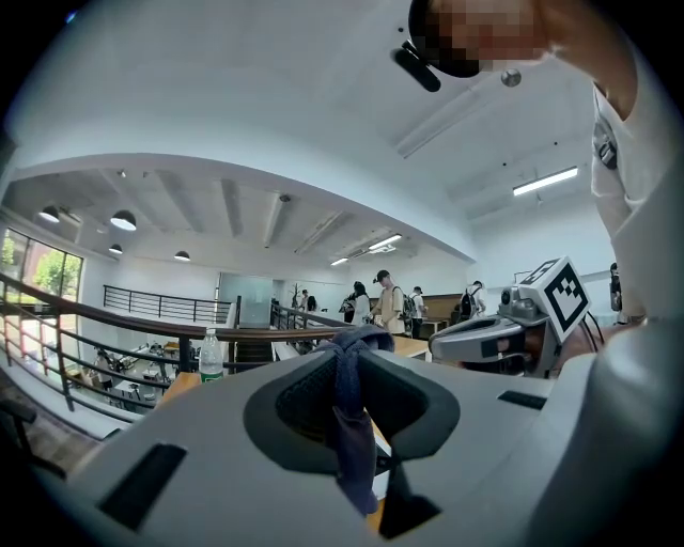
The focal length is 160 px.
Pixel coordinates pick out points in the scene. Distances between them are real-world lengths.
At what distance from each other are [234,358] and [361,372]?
5.32 metres

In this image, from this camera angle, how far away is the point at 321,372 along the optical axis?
86 mm

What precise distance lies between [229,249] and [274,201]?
281.6 cm

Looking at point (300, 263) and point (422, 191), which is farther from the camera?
point (300, 263)

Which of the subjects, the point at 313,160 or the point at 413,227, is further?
the point at 413,227

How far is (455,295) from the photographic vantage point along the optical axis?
3.67 meters

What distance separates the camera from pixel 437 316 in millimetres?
4007

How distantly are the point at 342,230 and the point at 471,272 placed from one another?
365.0 cm

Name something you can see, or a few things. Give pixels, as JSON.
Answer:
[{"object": "cloth", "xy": [354, 426]}]

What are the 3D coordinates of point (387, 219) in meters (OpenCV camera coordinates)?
(0.505, -0.592, 1.708)

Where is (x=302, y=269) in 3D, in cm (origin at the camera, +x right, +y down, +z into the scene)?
(-147.5, -11.1, 601.3)

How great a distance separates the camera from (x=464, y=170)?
86.05 inches

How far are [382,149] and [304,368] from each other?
2579 millimetres

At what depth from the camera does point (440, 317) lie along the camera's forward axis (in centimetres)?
392.9

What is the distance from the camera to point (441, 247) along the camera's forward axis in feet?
7.92

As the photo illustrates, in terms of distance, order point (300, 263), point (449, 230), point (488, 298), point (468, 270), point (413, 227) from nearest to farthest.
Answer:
point (413, 227)
point (449, 230)
point (488, 298)
point (468, 270)
point (300, 263)

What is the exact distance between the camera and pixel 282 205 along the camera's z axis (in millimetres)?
3757

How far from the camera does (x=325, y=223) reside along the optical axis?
168.76 inches
